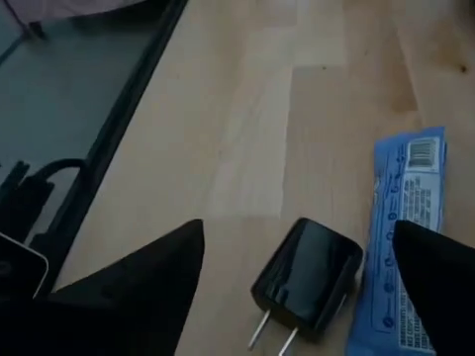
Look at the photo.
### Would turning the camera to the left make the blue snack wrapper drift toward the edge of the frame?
yes

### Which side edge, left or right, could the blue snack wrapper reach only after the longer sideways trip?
left

